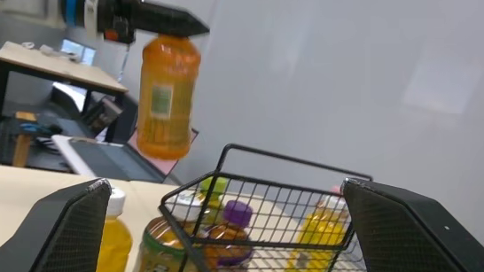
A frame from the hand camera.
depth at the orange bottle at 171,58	12.1 inches
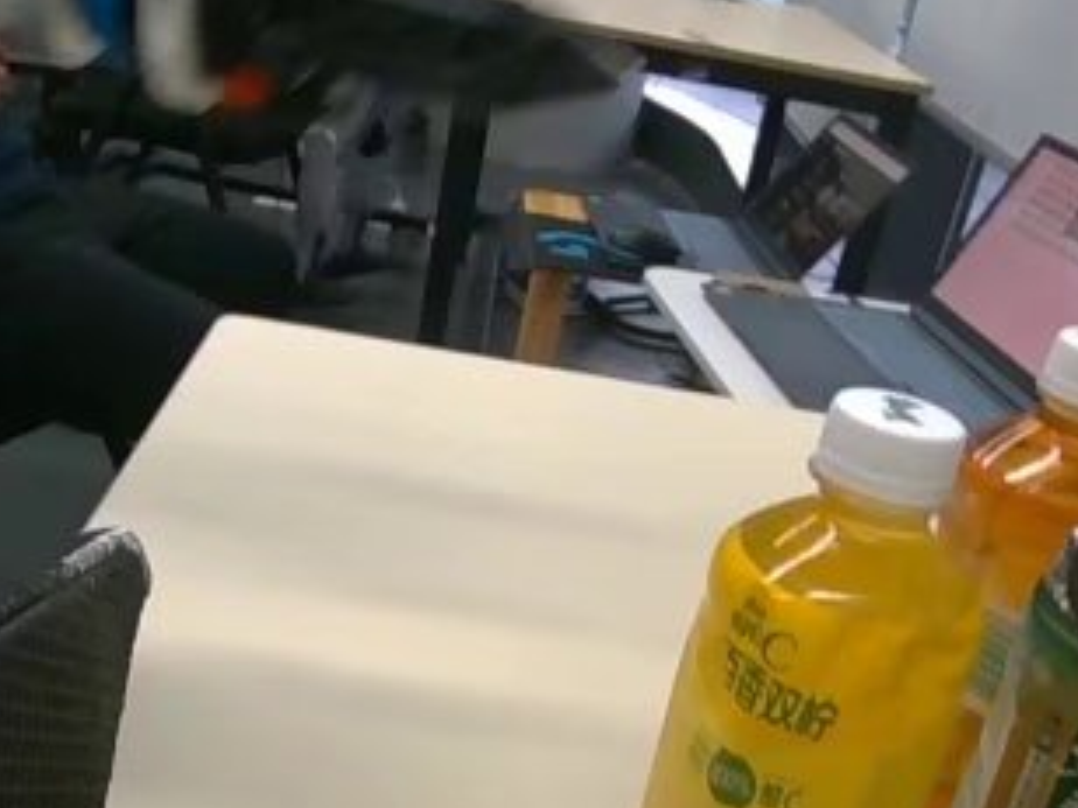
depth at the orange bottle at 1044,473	13.3 inches
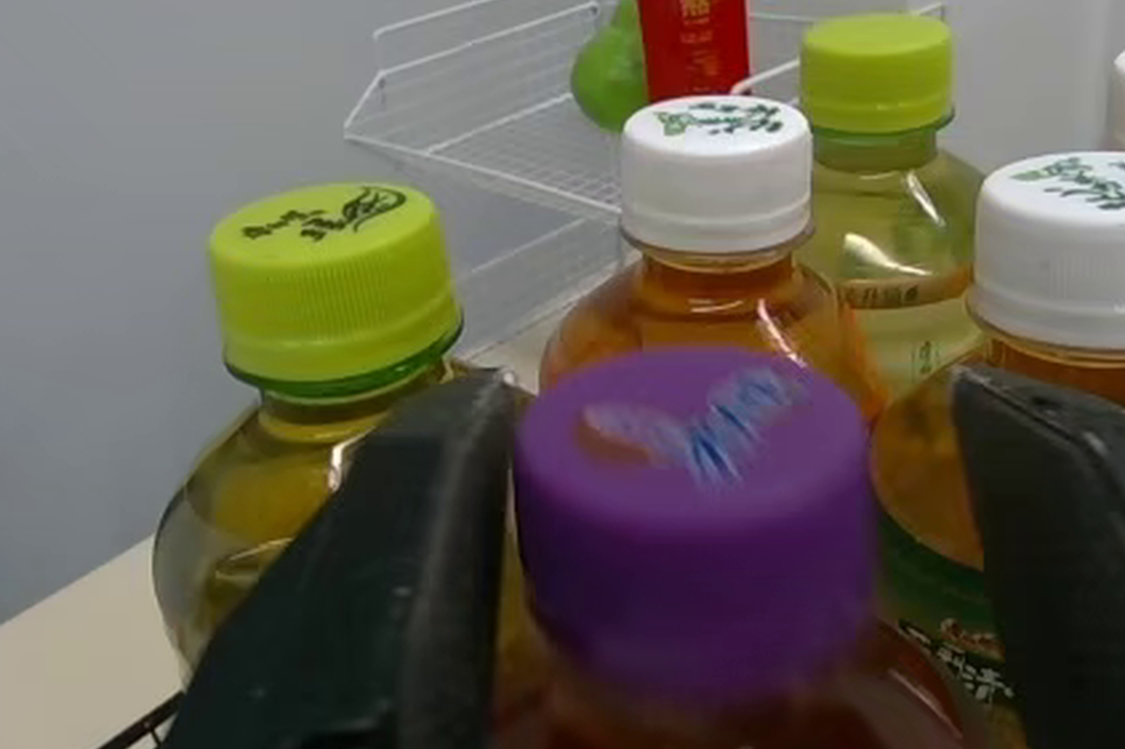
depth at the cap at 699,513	2.9 inches
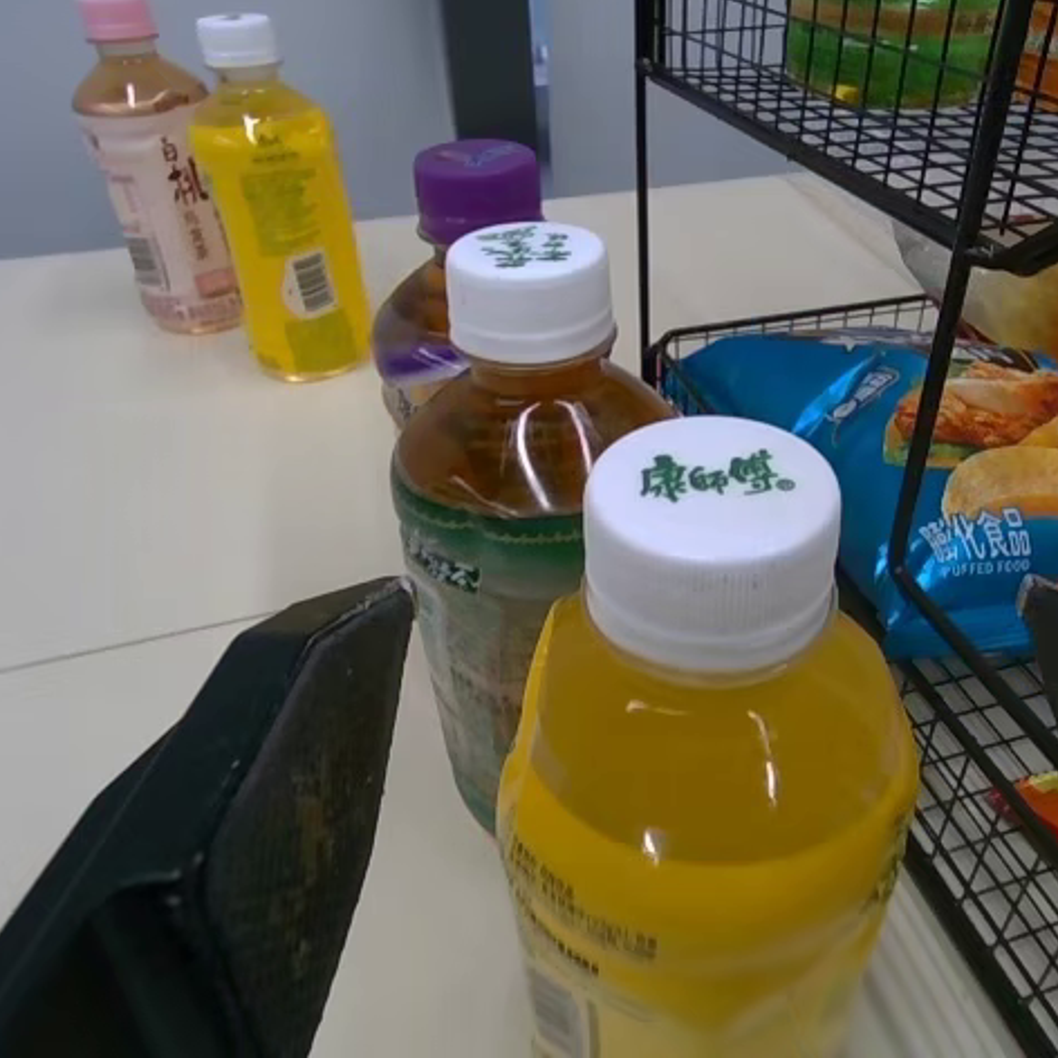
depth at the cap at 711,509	3.9 inches
